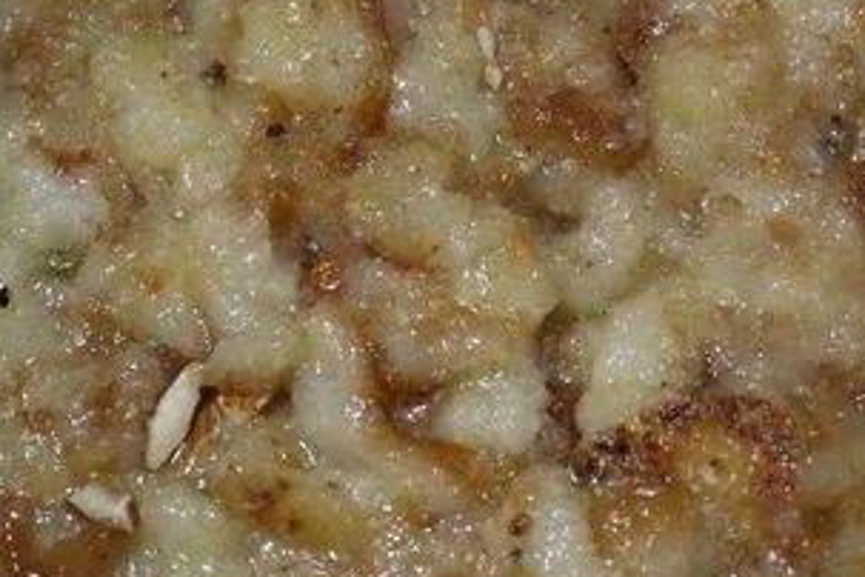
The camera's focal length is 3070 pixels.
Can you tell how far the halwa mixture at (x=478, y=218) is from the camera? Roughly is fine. 38 centimetres
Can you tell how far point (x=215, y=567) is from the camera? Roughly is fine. 36 centimetres
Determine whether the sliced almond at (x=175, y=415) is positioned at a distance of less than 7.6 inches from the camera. nope
